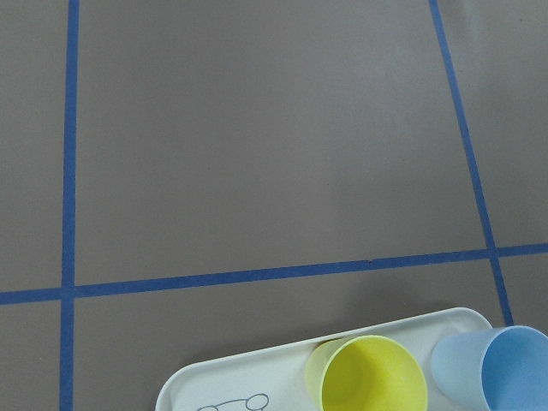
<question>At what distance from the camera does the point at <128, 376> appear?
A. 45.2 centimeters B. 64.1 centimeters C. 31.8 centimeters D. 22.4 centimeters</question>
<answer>C</answer>
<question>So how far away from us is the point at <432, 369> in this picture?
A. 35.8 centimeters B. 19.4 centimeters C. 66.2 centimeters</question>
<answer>A</answer>
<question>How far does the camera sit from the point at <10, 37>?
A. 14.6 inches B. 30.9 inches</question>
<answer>A</answer>
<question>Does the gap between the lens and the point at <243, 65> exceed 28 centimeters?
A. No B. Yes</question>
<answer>B</answer>
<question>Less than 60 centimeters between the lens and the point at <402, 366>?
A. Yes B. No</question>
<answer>A</answer>
